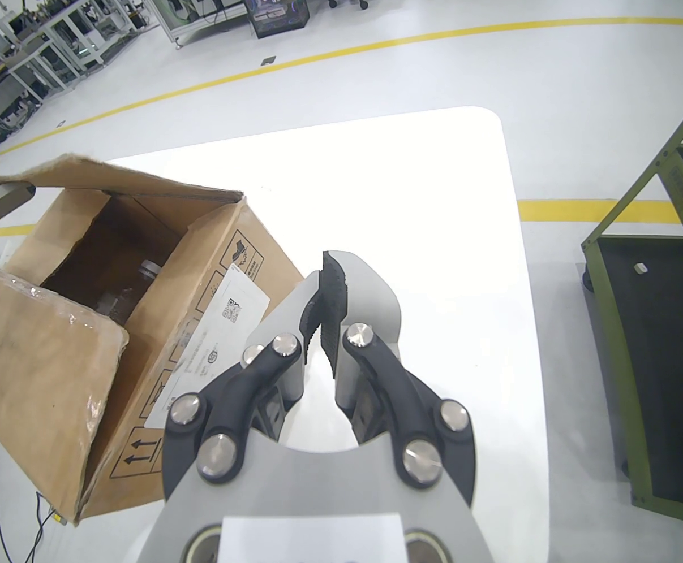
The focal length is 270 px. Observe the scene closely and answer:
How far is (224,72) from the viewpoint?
6.778 ft

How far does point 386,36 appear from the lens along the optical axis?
1.739 meters

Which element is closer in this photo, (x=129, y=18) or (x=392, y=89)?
(x=392, y=89)

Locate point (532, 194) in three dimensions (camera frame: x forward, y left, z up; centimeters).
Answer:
(101.5, -72.1, 32.8)

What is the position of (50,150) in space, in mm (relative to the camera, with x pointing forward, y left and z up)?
(2334, 2918, 1306)

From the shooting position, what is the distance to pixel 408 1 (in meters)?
1.908

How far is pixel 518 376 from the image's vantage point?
0.258m

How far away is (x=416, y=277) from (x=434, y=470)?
0.916ft

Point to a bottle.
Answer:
[144,269]

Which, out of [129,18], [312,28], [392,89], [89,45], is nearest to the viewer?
[392,89]

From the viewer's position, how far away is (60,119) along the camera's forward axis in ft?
8.762

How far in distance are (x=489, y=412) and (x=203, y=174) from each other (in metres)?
0.593

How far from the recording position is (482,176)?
36.2 centimetres

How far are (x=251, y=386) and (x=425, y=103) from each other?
166.1cm

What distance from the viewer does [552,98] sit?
1192 millimetres

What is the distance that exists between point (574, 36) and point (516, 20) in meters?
0.371

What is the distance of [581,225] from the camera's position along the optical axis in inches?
36.35

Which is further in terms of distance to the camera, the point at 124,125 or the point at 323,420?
the point at 124,125
